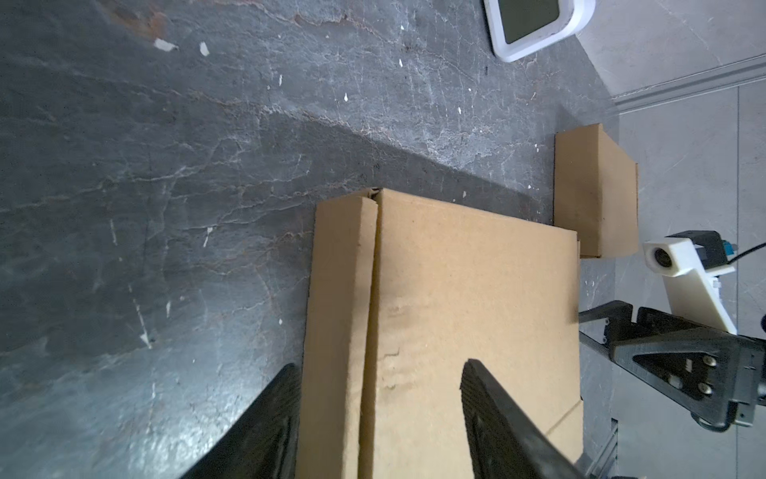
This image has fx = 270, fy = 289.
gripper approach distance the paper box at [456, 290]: 5.8 cm.
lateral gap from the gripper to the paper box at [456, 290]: Right: 4.3 cm.
